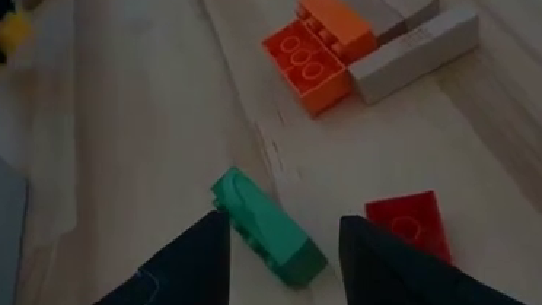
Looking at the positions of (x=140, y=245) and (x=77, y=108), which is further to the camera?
(x=77, y=108)

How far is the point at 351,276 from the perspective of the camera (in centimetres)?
9.8

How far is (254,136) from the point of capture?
30.9 cm

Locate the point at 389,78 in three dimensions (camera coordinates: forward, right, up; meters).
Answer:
(0.279, 0.068, 0.043)

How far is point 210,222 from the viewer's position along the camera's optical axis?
9.8 cm

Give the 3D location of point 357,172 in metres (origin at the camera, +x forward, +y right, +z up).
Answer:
(0.267, 0.048, -0.011)

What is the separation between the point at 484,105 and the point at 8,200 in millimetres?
319

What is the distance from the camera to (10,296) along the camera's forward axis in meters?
0.30

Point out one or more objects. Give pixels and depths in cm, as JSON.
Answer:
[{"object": "green brick", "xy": [270, 228], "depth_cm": 22.8}, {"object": "tan wooden block", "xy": [414, 54], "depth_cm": 27.3}, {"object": "orange brick", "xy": [316, 44], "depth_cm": 30.4}, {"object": "red brick", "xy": [407, 222], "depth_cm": 21.6}]

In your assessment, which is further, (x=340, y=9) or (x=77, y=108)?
(x=77, y=108)

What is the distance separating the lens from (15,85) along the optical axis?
0.46 m

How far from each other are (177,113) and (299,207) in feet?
0.43

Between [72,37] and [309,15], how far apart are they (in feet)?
0.92

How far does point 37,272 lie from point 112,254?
0.06 metres

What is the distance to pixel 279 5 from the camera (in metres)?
0.38

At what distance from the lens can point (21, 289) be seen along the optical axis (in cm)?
30.8

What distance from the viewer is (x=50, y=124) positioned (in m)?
0.40

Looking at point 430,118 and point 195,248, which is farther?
point 430,118
